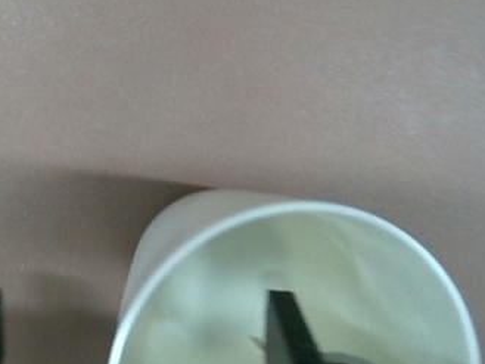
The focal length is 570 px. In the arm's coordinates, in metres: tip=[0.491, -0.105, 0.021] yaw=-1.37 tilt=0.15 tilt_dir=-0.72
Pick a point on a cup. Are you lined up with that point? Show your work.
Cup: at (208, 347)
Spot straight below the gripper: (128, 306)
Offset right in the picture ≈ 0.025 m
Offset up in the picture ≈ -0.015 m
Picture right, in the arm's axes = (cos(yaw), sin(yaw)) = (cos(-1.37), sin(-1.37)) = (0.199, -0.980)
Picture up, in the arm's axes = (-sin(yaw), cos(yaw)) = (0.980, 0.199)
Move = offset right × picture right + offset up × picture up = 0.025 × (0.199, -0.980) + (-0.015) × (0.980, 0.199) = (-0.010, -0.027) m
Goal = tip + move = (0.491, -0.105) + (-0.010, -0.027) = (0.481, -0.132) m
Distance to move = √((-0.010)² + (-0.027)²) = 0.029 m
Lined up (within 0.02 m)? 0.029 ≥ 0.02, so no
